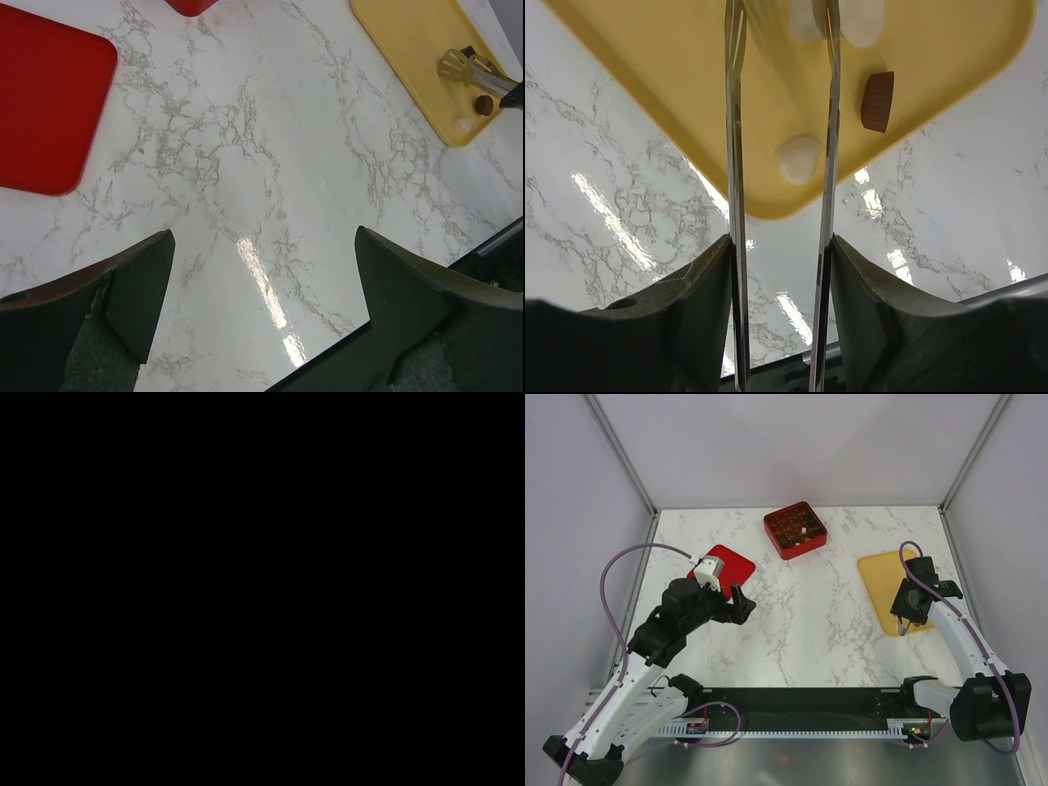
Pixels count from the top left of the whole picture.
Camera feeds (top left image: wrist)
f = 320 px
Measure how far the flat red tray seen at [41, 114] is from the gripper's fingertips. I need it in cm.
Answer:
30.7 cm, roughly.
